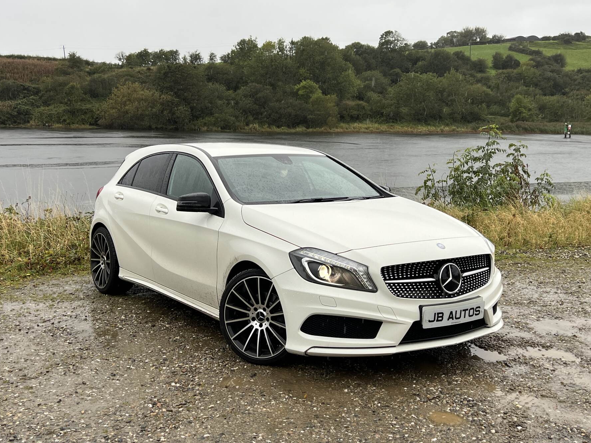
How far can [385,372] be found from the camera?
4240 millimetres

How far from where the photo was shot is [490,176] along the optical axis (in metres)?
13.0

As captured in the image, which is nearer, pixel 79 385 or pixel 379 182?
pixel 79 385

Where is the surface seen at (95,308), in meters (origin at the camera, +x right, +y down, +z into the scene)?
(-2.03, 0.88, 6.02)

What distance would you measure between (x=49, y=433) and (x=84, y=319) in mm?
2386

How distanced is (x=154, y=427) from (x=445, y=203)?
1075 cm

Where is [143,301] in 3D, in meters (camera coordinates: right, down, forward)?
(-1.58, 0.83, 6.21)

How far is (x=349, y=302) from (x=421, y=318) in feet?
1.58

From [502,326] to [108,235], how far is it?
3891 millimetres

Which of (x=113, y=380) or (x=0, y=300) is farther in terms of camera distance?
(x=0, y=300)

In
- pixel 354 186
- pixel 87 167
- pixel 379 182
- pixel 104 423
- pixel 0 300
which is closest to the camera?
pixel 104 423

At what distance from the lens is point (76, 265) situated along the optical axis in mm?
8439

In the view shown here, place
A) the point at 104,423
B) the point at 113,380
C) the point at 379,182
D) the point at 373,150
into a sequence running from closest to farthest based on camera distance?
the point at 104,423, the point at 113,380, the point at 379,182, the point at 373,150

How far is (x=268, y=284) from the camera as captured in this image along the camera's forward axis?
163 inches

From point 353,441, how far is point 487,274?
175 centimetres

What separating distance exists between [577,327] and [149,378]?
12.2 ft

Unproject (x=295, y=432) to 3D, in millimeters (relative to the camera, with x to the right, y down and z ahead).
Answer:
(-2, 1185, 3346)

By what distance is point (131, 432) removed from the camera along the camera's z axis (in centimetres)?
336

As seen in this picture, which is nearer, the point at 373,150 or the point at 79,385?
the point at 79,385

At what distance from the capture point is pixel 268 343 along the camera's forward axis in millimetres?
4191

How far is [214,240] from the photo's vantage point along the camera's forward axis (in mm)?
4581

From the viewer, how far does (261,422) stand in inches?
136

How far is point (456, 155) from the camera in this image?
4150cm
